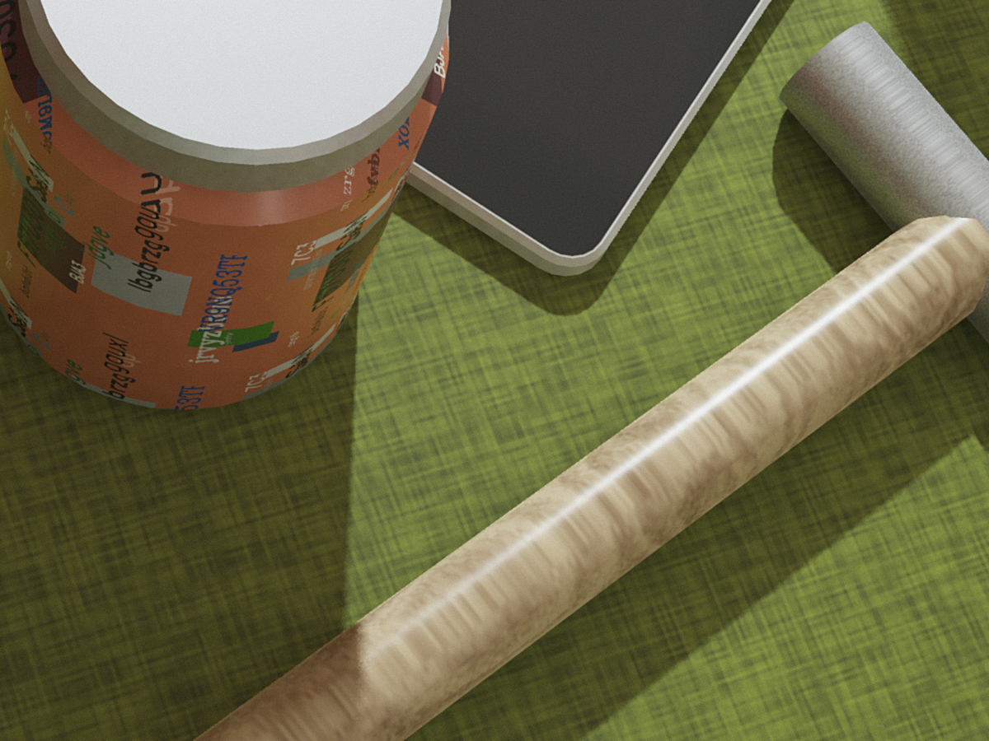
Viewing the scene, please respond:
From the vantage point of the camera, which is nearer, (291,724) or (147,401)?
(291,724)

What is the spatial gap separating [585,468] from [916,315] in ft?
0.282

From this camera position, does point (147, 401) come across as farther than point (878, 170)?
No

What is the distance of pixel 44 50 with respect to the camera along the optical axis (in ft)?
1.513

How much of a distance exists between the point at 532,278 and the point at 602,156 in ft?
0.107

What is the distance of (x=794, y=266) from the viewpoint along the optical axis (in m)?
0.609

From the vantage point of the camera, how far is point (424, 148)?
0.590 m

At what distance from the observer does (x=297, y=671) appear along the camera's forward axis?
52.6 centimetres

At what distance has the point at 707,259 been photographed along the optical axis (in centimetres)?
60.5

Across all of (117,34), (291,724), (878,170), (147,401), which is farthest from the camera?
(878,170)

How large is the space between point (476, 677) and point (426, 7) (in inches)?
5.54

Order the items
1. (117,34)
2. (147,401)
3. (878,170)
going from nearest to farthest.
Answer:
1. (117,34)
2. (147,401)
3. (878,170)

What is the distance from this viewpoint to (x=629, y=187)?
1.961ft

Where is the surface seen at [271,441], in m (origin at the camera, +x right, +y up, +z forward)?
(-0.047, -0.015, 0.565)

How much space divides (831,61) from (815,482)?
0.316 ft

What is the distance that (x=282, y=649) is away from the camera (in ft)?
1.797

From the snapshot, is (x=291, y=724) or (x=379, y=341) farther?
(x=379, y=341)

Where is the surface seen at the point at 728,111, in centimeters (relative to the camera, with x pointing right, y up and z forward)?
(5.5, 6.1, 62.1)

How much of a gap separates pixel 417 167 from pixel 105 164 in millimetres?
129

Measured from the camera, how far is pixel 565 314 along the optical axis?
59.1 cm

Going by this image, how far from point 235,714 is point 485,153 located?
14.5 cm

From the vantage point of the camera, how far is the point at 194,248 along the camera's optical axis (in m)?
0.483

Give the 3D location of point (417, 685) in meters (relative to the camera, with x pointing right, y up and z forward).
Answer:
(-0.015, -0.063, 0.526)
